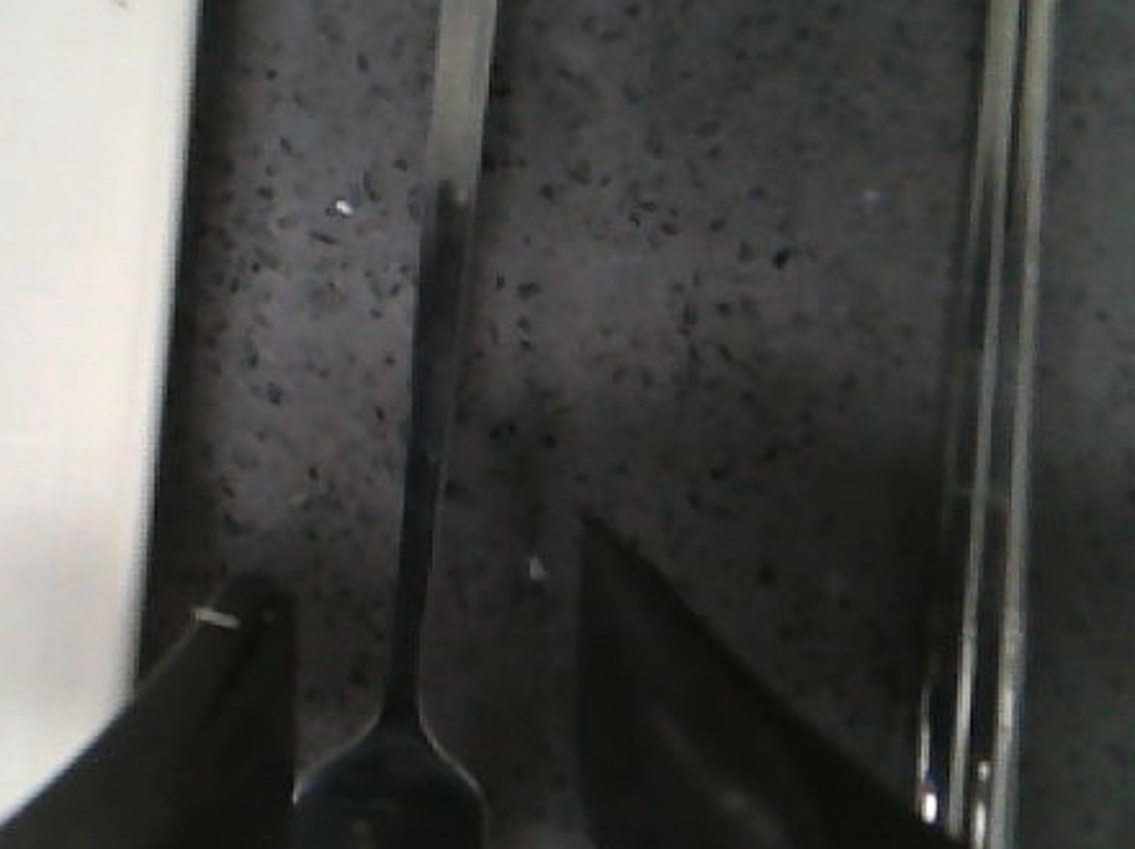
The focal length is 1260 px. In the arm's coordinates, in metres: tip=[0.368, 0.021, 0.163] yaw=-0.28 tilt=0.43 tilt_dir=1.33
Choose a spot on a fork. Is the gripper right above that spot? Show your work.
Fork: pixel (438, 371)
Going straight down, the gripper lands at: (455, 586)
Gap right in the picture ≈ -0.002 m
Gap up in the picture ≈ 0.028 m
Picture right, in the arm's axes = (cos(yaw), sin(yaw)) = (cos(-0.28), sin(-0.28)) = (0.961, -0.276)
Picture up, in the arm's axes = (-sin(yaw), cos(yaw)) = (0.276, 0.961)
Move = gap right * picture right + gap up * picture up = -0.002 * (0.961, -0.276) + 0.028 * (0.276, 0.961) = (0.006, 0.027) m
New position = tip + move = (0.368, 0.021) + (0.006, 0.027) = (0.374, 0.048) m
Length of the move = sqrt(0.006^2 + 0.027^2) = 0.028 m
Lined up (within 0.02 m)? 0.028 >= 0.02, so no
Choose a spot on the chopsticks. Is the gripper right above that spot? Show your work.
Chopsticks: pixel (1002, 292)
Going straight down, the gripper lands at: (455, 586)
Gap right in the picture ≈ 0.073 m
Gap up in the picture ≈ 0.037 m
Picture right, in the arm's axes = (cos(yaw), sin(yaw)) = (cos(-0.28), sin(-0.28)) = (0.961, -0.276)
Picture up, in the arm's axes = (-sin(yaw), cos(yaw)) = (0.276, 0.961)
Move = gap right * picture right + gap up * picture up = 0.073 * (0.961, -0.276) + 0.037 * (0.276, 0.961) = (0.080, 0.015) m
New position = tip + move = (0.368, 0.021) + (0.080, 0.015) = (0.448, 0.036) m
Length of the move = sqrt(0.080^2 + 0.015^2) = 0.081 m
Lined up (within 0.02 m)? 0.081 >= 0.02, so no
